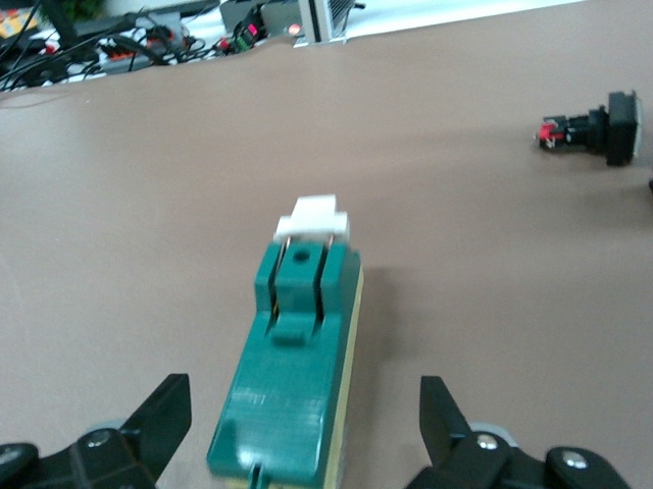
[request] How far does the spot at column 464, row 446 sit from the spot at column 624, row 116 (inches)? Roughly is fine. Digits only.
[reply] 10
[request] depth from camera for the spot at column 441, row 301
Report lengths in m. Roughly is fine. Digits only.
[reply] 0.22
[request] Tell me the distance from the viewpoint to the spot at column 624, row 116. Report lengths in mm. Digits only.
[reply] 261
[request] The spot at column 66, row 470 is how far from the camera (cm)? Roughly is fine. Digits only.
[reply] 10
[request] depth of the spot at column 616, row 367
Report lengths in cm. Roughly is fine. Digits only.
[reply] 17
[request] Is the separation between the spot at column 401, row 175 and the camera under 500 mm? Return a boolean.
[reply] True
